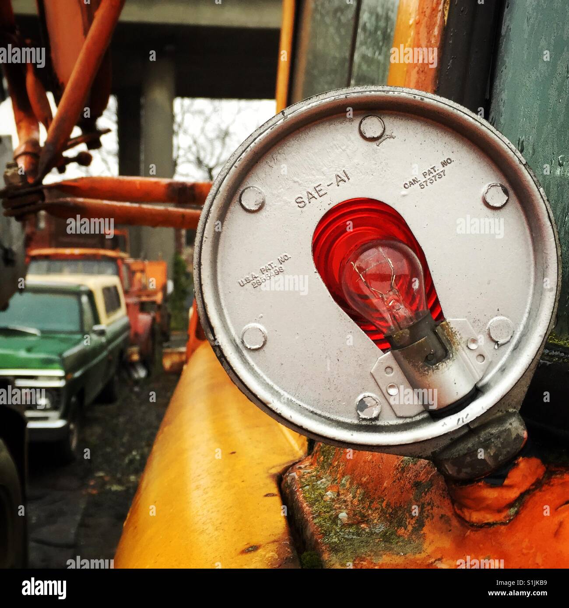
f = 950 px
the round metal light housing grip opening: 12 cm
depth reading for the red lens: 31 cm
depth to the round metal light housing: 31 cm
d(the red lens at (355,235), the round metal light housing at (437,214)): 3 cm
